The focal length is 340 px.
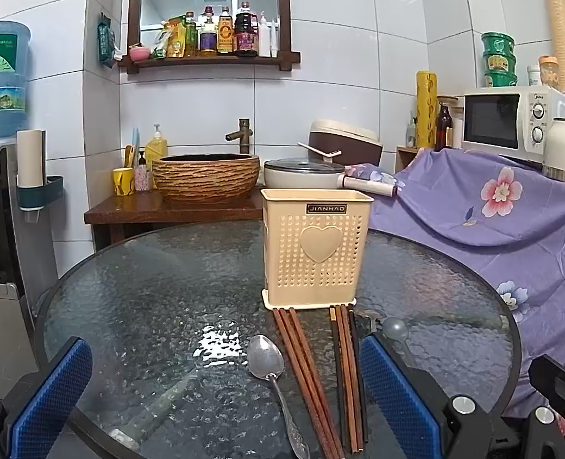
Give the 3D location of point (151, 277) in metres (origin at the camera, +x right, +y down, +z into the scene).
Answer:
(-0.219, 0.081, 0.527)

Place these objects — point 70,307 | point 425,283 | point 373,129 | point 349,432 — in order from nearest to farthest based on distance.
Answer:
point 349,432 → point 70,307 → point 425,283 → point 373,129

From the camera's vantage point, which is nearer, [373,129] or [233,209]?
[233,209]

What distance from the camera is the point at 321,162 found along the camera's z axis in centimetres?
114.4

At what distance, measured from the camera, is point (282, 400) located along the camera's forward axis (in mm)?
282

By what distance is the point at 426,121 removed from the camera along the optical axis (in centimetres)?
132.3

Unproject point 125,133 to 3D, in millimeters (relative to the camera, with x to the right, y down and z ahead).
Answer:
(-672, -430, 1297)

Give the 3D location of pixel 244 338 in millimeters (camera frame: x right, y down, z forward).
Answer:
(-43, 129, 380)

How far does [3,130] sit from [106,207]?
45.2cm

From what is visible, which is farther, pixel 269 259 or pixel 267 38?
pixel 267 38

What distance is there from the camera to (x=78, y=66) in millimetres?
843

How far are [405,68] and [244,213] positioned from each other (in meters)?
1.119

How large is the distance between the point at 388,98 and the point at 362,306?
1.290 metres

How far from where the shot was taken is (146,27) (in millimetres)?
1188

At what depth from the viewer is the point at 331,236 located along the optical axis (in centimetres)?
42.5

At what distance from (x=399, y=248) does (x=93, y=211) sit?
2.983ft

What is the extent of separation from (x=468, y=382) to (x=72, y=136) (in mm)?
1178

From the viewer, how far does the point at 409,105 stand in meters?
1.483

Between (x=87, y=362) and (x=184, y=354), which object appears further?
(x=184, y=354)

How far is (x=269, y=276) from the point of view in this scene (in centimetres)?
43.3

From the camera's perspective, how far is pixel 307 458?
0.217 metres

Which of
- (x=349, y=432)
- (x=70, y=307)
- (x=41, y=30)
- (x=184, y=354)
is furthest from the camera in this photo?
(x=41, y=30)

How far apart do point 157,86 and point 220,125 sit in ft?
1.076
